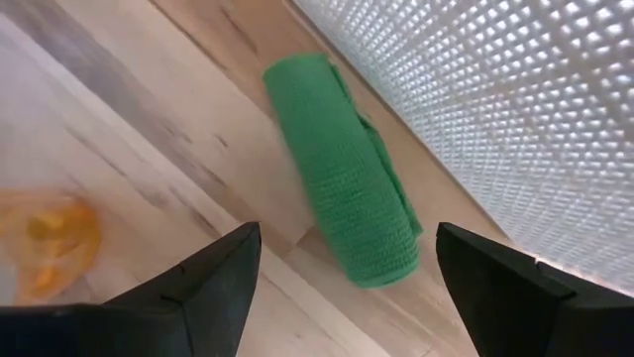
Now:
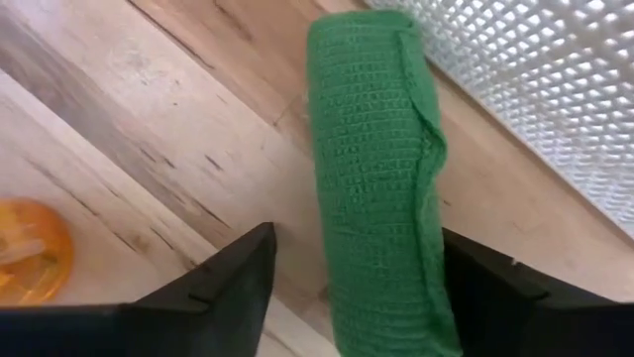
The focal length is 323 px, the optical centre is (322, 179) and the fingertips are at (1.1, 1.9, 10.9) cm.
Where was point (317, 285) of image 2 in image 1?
[297, 236]
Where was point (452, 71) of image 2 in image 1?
[390, 102]
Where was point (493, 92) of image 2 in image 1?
[415, 119]
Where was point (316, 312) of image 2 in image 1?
[295, 257]
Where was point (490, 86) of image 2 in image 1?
[413, 115]
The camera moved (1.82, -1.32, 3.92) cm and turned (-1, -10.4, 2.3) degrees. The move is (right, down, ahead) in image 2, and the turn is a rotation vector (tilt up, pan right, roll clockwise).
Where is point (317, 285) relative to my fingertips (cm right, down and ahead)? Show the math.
Match in image 1: (297, 236)
Lens distortion: small
With the camera's turn undone = (297, 236) rotated by (1, 10.4, -2.3) degrees = (358, 230)
Parallax in y = 230 - 285 = -55 px
Pixels from centre = 230 - 179 = 51 px
Depth = (focal length * move down - pixels from centre * move ahead) / parallax = (323 * (-1.32) - 51 * 3.92) / (-55) = (-426.36 - 199.92) / (-55) = -626.28 / (-55) = 11.4 cm
Right of the camera = (x - centre x) * depth / focal length = (317 - 322) * 11.4 / 323 = -0.2 cm
Down from the camera = (y - centre y) * depth / focal length = (285 - 179) * 11.4 / 323 = 3.7 cm
From the fingertips = (right, down, depth) - fingertips = (-0.2, 3.7, 11.4) - (1.1, 1.9, 10.9) = (-1.3, 1.8, 0.5) cm
Between the fingers? no
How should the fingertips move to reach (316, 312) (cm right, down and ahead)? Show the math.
Match in image 1: (295, 257)
Lens distortion: small
With the camera's turn undone = (295, 257) rotated by (1, 10.4, -2.3) degrees = (357, 251)
Parallax in y = 251 - 312 = -61 px
Pixels from centre = 251 - 179 = 72 px
Depth = (focal length * move down - pixels from centre * move ahead) / parallax = (323 * (-1.32) - 72 * 3.92) / (-61) = (-426.36 - 282.24) / (-61) = -708.6 / (-61) = 11.6 cm
Right of the camera = (x - centre x) * depth / focal length = (316 - 322) * 11.6 / 323 = -0.2 cm
Down from the camera = (y - centre y) * depth / focal length = (312 - 179) * 11.6 / 323 = 4.8 cm
From the fingertips = (right, down, depth) - fingertips = (-0.2, 4.8, 11.6) - (1.1, 1.9, 10.9) = (-1.3, 2.9, 0.7) cm
Between the fingers? no
